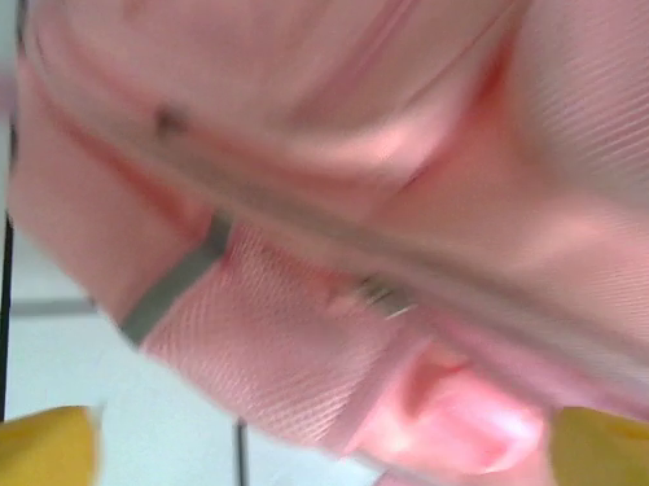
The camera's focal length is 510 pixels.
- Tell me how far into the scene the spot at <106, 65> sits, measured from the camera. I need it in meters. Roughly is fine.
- 0.19 meters
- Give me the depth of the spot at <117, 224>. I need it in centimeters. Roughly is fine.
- 18 centimeters
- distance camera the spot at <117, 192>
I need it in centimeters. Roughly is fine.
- 18 centimeters
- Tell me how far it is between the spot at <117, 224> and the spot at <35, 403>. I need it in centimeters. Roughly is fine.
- 10 centimeters
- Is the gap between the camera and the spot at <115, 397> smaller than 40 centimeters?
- yes
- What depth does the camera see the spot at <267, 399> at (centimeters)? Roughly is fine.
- 17 centimeters
